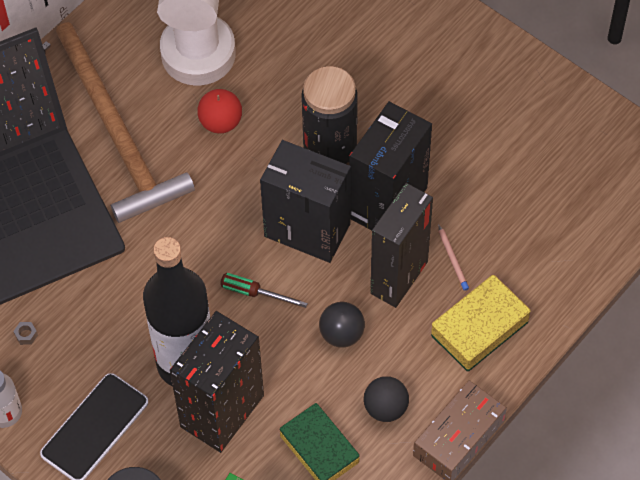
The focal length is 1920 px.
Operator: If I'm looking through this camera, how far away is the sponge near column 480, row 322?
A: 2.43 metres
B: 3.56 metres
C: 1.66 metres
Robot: A
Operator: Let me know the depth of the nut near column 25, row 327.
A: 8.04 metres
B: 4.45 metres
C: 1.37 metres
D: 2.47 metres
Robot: D
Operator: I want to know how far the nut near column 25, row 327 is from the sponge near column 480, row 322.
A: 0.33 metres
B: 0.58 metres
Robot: B
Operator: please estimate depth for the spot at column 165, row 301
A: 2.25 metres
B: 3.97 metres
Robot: A
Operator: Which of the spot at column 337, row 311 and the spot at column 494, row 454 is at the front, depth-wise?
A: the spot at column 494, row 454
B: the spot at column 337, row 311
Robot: B
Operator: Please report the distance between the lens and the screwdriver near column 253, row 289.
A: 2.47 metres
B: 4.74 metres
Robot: A
